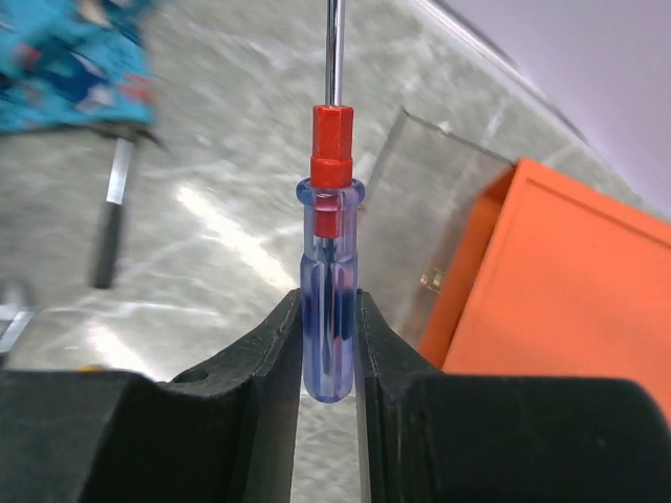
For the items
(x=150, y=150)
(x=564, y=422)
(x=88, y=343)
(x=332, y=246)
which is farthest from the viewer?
(x=150, y=150)

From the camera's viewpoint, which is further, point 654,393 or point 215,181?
point 215,181

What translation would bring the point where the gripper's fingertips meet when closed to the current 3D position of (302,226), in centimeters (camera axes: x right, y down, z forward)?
(-3.6, -4.1, 26.2)

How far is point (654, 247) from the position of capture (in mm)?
281

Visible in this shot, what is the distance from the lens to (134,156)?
409 millimetres

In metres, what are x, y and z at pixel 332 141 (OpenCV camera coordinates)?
(-0.003, -0.030, 0.116)

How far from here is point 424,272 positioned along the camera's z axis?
1.355ft

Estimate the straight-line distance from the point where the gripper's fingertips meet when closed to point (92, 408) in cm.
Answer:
11.8

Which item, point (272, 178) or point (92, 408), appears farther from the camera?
point (272, 178)

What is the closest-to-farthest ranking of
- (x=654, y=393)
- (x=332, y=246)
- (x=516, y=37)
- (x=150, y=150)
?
(x=332, y=246)
(x=654, y=393)
(x=150, y=150)
(x=516, y=37)

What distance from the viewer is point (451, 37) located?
0.473 m

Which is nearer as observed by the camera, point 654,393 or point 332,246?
point 332,246

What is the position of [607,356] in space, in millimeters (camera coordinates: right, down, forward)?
(169, 69, 262)

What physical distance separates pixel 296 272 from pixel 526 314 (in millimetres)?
215

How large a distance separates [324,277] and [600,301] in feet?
0.745

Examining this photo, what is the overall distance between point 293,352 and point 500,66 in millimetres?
491

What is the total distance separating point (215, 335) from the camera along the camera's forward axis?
383 mm

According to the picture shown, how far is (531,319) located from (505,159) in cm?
24.0

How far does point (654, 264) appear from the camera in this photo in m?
0.278

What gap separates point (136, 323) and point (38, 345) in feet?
0.284

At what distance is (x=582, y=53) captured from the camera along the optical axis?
1.347ft

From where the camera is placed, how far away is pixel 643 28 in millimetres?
355

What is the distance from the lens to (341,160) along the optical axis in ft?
0.387

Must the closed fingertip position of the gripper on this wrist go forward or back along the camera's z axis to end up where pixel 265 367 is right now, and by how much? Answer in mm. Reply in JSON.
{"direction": "back", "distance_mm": 70}

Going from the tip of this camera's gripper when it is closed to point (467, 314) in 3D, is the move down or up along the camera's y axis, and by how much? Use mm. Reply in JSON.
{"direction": "down", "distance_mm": 23}

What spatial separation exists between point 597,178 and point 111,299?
1.696 feet

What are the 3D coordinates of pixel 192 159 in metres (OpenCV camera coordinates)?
(-0.153, -0.090, 0.415)
